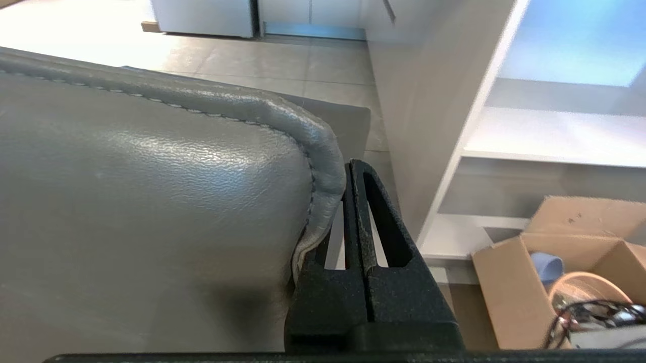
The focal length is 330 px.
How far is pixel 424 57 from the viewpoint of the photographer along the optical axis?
3.171 feet

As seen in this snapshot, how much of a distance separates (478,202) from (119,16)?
270.7 cm

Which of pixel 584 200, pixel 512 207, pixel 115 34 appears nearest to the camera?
pixel 584 200

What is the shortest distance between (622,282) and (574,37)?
0.631 m

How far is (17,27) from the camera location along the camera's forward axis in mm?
2086

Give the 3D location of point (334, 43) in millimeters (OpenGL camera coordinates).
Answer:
(73, 974, -2281)

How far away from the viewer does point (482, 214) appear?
102.4cm

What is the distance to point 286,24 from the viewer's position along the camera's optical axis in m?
2.314

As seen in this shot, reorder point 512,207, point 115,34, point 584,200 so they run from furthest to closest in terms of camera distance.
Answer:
point 115,34 → point 512,207 → point 584,200

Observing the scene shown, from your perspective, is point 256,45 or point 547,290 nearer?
point 547,290

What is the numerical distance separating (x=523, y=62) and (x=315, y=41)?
1.675 m

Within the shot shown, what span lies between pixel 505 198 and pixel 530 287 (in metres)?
0.416

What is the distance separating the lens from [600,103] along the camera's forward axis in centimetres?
86.2

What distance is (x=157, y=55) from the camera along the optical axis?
1.941 meters

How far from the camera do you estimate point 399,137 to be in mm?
1215

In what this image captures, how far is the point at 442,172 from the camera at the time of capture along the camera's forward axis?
28.48 inches

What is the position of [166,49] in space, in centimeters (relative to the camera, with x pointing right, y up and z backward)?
(-98.3, 82.4, -201.0)

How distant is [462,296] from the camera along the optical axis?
3.118 ft

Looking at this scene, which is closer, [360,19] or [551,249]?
[551,249]

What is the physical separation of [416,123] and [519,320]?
580 mm

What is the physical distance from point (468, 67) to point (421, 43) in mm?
410

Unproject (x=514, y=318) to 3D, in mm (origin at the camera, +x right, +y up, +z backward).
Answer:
(420, -303, -712)

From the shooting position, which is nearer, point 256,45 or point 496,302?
point 496,302
